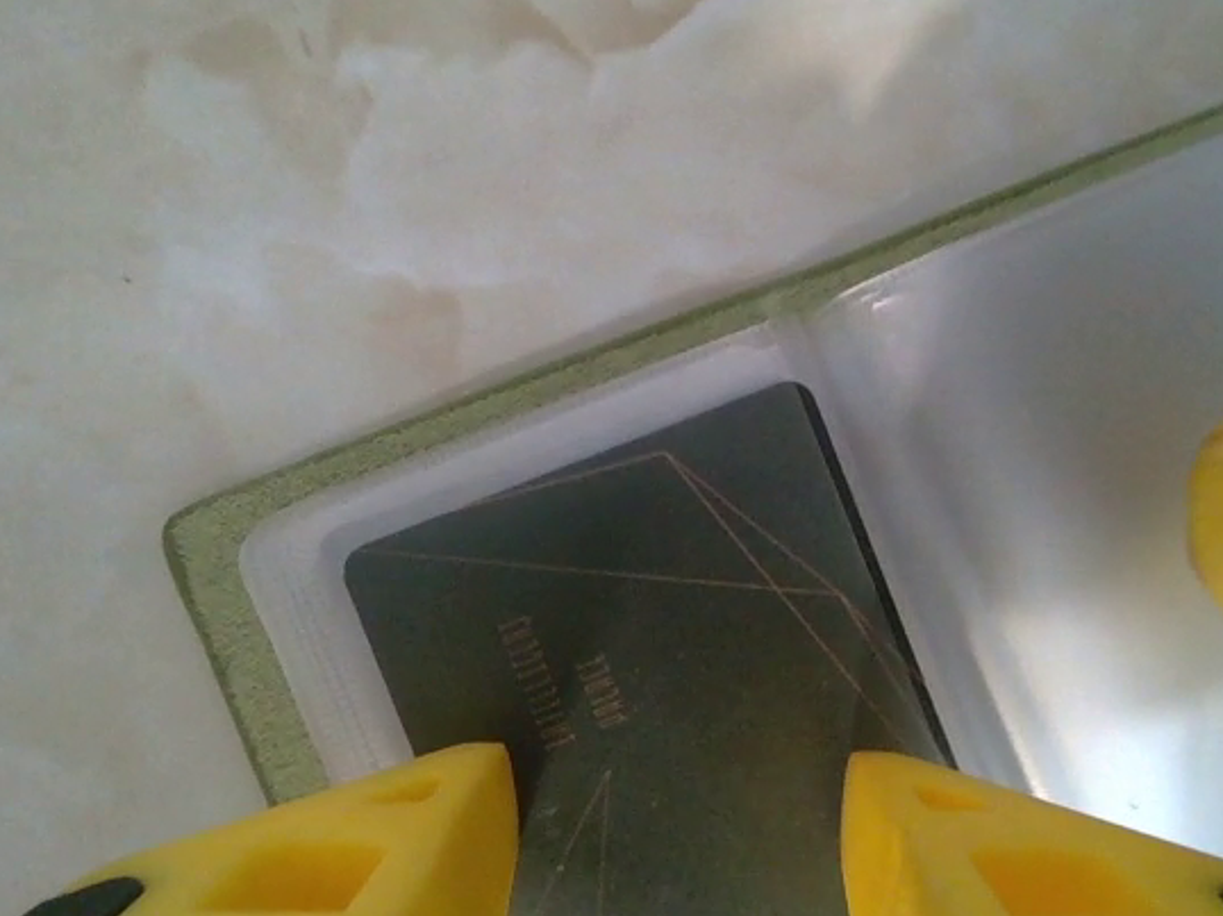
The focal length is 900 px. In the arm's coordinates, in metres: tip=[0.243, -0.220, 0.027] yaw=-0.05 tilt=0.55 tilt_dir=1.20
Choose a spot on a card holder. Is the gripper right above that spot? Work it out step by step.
Card holder: at (214, 598)
Spot straight below the gripper: (671, 784)
Error right in the picture: about -0.050 m
Error up in the picture: about 0.020 m
Picture right, in the arm's axes = (cos(yaw), sin(yaw)) = (cos(-0.05), sin(-0.05)) = (0.999, -0.050)
Picture up, in the arm's axes = (-sin(yaw), cos(yaw)) = (0.050, 0.999)
Move = error right * picture right + error up * picture up = -0.050 * (0.999, -0.050) + 0.020 * (0.050, 0.999) = (-0.049, 0.022) m
Target = tip + move = (0.243, -0.220) + (-0.049, 0.022) = (0.194, -0.198) m
Distance to move = sqrt((-0.049)^2 + 0.022^2) = 0.054 m
Lined up (within 0.02 m)? 0.054 >= 0.02, so no
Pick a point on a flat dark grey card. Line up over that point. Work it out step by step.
Flat dark grey card: at (619, 621)
Spot straight below the gripper: (671, 784)
Error right in the picture: about -0.006 m
Error up in the picture: about 0.018 m
Picture right, in the arm's axes = (cos(yaw), sin(yaw)) = (cos(-0.05), sin(-0.05)) = (0.999, -0.050)
Picture up, in the arm's axes = (-sin(yaw), cos(yaw)) = (0.050, 0.999)
Move = error right * picture right + error up * picture up = -0.006 * (0.999, -0.050) + 0.018 * (0.050, 0.999) = (-0.005, 0.018) m
Target = tip + move = (0.243, -0.220) + (-0.005, 0.018) = (0.238, -0.202) m
Distance to move = sqrt((-0.005)^2 + 0.018^2) = 0.019 m
Lined up already (within 0.02 m)? 0.019 < 0.02, so yes
